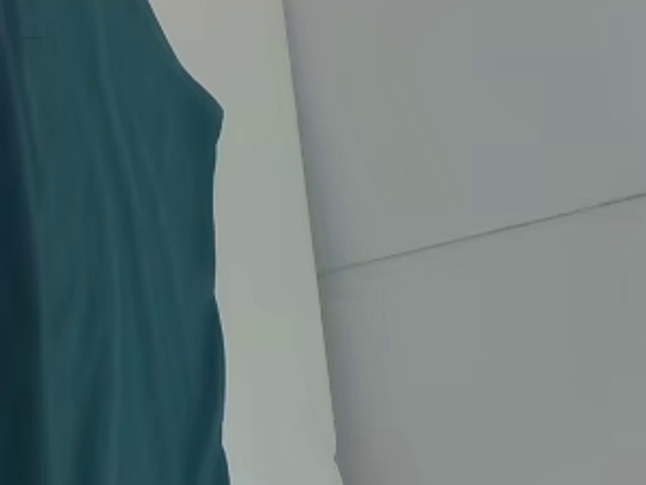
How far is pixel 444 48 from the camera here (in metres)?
1.179

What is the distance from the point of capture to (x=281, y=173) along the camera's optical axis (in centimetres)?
106.3

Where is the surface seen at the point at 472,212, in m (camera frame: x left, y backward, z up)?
(-0.125, -1.102, 0.025)

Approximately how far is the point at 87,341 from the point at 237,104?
0.436 meters

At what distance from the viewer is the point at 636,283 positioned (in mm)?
1033

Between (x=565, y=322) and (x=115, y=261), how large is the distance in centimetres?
51.7

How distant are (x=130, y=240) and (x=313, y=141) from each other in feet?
1.803

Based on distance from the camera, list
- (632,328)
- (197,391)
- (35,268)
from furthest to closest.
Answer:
(632,328)
(197,391)
(35,268)

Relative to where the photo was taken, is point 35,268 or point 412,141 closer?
point 35,268

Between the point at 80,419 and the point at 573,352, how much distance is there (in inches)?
22.95

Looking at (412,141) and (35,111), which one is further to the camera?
(412,141)

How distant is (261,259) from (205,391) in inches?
9.49

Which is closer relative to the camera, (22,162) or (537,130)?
(22,162)

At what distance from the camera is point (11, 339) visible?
0.468m

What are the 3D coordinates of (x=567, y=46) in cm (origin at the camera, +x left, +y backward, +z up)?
(-21.0, -114.3, 16.8)

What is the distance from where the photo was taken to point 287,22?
1241mm

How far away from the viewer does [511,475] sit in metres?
0.994

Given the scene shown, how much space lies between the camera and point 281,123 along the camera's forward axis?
1.111 metres

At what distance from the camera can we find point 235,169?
0.903 meters

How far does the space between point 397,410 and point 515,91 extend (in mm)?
300

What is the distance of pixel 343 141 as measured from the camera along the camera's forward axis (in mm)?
1168

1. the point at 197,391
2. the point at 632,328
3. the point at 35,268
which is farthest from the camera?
the point at 632,328

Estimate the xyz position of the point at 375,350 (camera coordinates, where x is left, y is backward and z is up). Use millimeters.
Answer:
(-43, -1072, -88)
